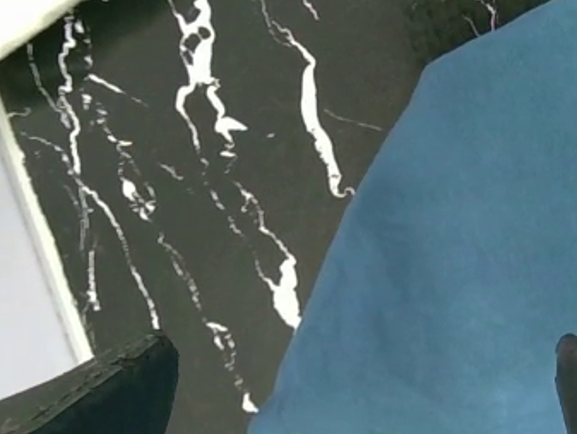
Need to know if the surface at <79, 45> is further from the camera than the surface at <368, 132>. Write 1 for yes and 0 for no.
1
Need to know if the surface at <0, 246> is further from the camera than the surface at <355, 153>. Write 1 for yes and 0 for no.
1
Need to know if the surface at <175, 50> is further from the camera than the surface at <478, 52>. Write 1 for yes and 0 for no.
1
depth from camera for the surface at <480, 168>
22.1 centimetres
